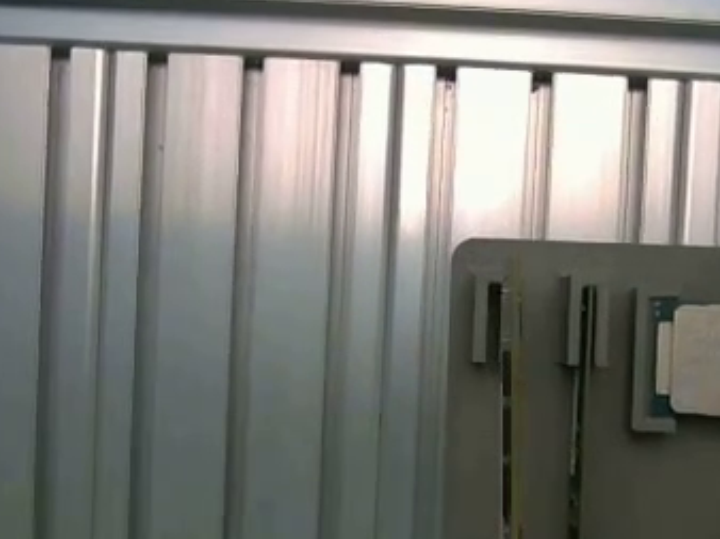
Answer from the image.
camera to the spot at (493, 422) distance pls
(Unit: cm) 33.3 cm
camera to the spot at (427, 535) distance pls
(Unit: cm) 34.0 cm
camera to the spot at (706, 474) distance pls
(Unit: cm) 32.2 cm
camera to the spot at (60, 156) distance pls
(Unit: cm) 37.3 cm
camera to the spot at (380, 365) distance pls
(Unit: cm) 34.9 cm
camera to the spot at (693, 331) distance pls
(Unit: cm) 31.6 cm
